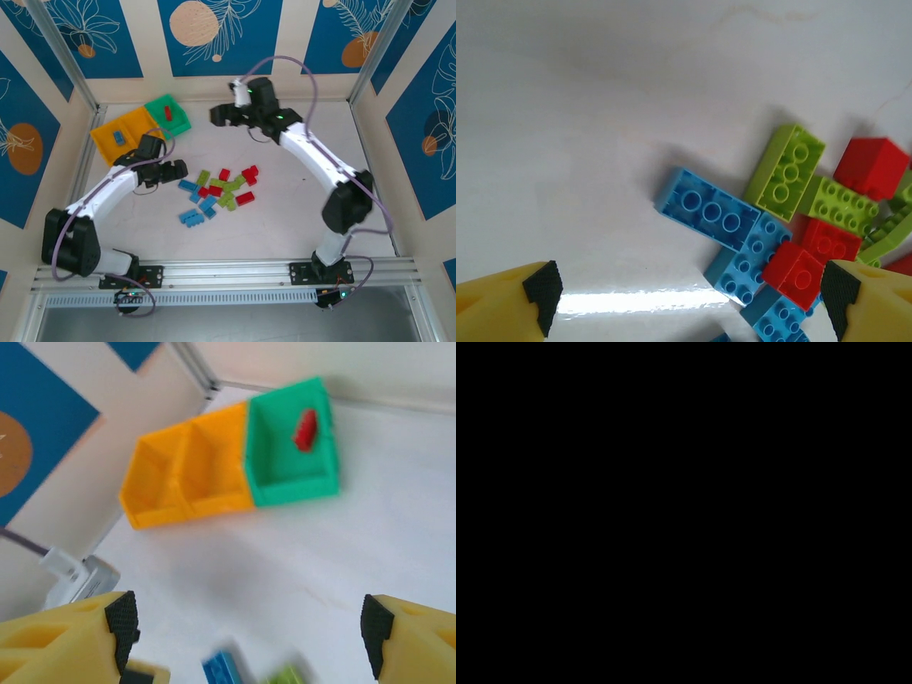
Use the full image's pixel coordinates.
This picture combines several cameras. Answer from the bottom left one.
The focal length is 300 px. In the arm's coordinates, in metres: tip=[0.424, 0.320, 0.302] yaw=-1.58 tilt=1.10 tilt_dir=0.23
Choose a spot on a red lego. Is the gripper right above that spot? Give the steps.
Red lego: at (306, 429)
Where the gripper would land: (366, 669)
Error right in the image ≈ -0.020 m
Error up in the image ≈ 0.322 m
Image right, in the arm's axes = (cos(yaw), sin(yaw)) = (cos(-1.58), sin(-1.58)) = (-0.009, -1.000)
Image up, in the arm's axes = (-sin(yaw), cos(yaw)) = (1.000, -0.009)
Move = error right * image right + error up * image up = -0.020 * (-0.009, -1.000) + 0.322 * (1.000, -0.009) = (0.322, 0.017) m
Goal = tip + move = (0.424, 0.320) + (0.322, 0.017) = (0.746, 0.337) m
Length of the move = sqrt(0.322^2 + 0.017^2) = 0.322 m
Lined up (within 0.02 m)? 0.322 >= 0.02, so no
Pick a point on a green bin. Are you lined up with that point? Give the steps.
Green bin: at (293, 484)
Where the gripper would land: (366, 669)
Error right in the image ≈ -0.046 m
Error up in the image ≈ 0.220 m
Image right, in the arm's axes = (cos(yaw), sin(yaw)) = (cos(-1.58), sin(-1.58)) = (-0.009, -1.000)
Image up, in the arm's axes = (-sin(yaw), cos(yaw)) = (1.000, -0.009)
Move = error right * image right + error up * image up = -0.046 * (-0.009, -1.000) + 0.220 * (1.000, -0.009) = (0.220, 0.044) m
Goal = tip + move = (0.424, 0.320) + (0.220, 0.044) = (0.644, 0.364) m
Length of the move = sqrt(0.220^2 + 0.044^2) = 0.224 m
Lined up (within 0.02 m)? 0.224 >= 0.02, so no
